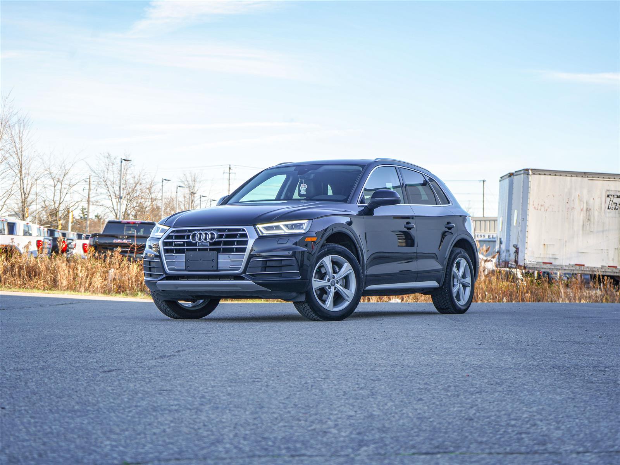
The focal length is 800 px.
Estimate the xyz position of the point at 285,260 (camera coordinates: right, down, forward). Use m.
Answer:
(-0.24, 0.27, 7.89)

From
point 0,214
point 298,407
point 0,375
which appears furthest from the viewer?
point 0,214

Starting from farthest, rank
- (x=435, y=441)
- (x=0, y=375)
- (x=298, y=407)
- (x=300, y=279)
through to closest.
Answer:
(x=300, y=279)
(x=0, y=375)
(x=298, y=407)
(x=435, y=441)

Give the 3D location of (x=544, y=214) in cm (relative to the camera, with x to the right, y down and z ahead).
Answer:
(636, -49, 2177)

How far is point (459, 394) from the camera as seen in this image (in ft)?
13.8

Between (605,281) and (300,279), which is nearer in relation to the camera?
(300,279)

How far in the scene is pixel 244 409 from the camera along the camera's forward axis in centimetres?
378

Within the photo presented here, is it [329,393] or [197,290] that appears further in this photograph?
[197,290]

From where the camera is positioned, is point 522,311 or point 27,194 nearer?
point 522,311

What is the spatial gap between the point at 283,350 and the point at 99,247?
15.5 m

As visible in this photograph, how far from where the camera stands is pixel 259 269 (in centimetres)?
791

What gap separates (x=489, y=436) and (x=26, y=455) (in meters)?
1.82

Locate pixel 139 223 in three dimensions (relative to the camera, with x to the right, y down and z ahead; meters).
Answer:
(-4.81, -0.26, 22.62)

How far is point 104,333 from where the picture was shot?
22.8ft

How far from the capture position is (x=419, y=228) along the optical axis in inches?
382

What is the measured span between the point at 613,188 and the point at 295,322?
16.3 meters

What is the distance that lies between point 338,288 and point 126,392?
171 inches

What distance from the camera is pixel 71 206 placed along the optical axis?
50312 millimetres

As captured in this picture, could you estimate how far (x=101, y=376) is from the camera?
4691 mm

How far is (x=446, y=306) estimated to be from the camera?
10195mm

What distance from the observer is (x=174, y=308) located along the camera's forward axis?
8969 millimetres

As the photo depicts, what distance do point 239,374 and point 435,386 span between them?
1.15m

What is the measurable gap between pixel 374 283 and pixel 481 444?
574 centimetres
